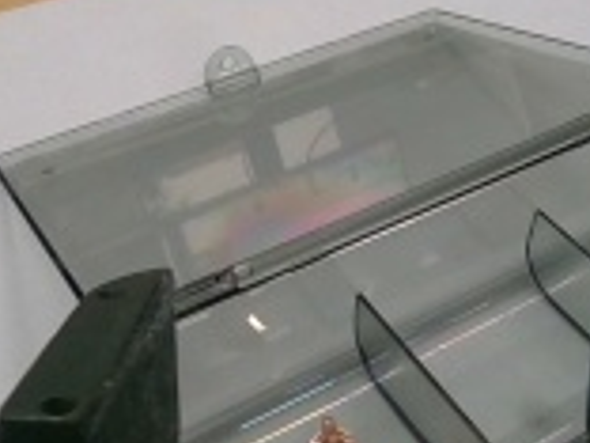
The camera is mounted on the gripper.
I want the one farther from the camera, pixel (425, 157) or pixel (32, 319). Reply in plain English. It's pixel (425, 157).
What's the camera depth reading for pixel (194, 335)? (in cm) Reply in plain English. Depth: 22.1 centimetres.
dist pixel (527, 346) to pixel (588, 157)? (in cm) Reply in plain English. It's about 5.4 centimetres.
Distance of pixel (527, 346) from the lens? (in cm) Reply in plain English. 22.0 centimetres.
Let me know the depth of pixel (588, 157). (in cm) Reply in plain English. 22.5 centimetres.
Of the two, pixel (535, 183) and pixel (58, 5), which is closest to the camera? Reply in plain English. Pixel (535, 183).
